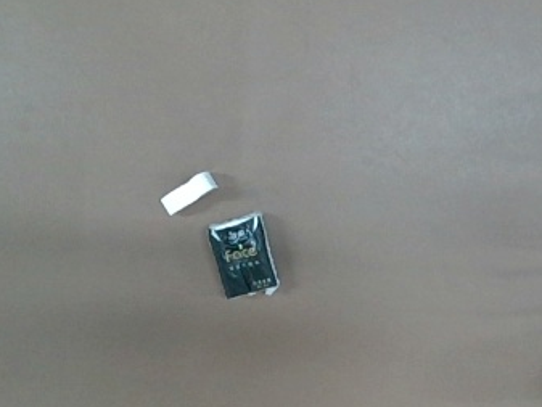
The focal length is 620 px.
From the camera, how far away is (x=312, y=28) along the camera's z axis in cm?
61.4

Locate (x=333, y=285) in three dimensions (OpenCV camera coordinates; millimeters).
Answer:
(65, 84, 628)

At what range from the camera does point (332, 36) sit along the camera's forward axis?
2.006 ft

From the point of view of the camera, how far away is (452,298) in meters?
0.611

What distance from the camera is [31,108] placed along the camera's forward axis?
656 millimetres

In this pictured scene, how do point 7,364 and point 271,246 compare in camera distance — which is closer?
point 271,246

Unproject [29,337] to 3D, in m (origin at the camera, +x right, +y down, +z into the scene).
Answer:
(-0.246, 0.139, 0.674)

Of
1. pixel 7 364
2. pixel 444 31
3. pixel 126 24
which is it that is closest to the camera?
pixel 444 31

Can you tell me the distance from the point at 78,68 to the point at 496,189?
1.407 feet

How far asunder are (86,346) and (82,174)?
17.7 cm

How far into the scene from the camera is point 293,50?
24.32 inches

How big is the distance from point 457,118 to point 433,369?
257 mm

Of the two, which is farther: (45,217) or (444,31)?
(45,217)

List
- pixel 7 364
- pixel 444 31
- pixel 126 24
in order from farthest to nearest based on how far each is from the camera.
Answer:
pixel 7 364 → pixel 126 24 → pixel 444 31

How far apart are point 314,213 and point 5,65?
13.21 inches

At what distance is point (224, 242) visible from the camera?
24.01 inches

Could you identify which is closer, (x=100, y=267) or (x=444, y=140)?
(x=444, y=140)

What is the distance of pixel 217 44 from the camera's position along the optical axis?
627 mm

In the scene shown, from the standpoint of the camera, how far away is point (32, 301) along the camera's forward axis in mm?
670

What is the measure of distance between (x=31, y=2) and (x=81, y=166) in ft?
0.537

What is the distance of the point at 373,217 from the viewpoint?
2.026 ft

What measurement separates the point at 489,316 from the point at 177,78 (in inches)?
15.45

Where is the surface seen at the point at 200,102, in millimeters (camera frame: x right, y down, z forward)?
(-67, -99, 634)
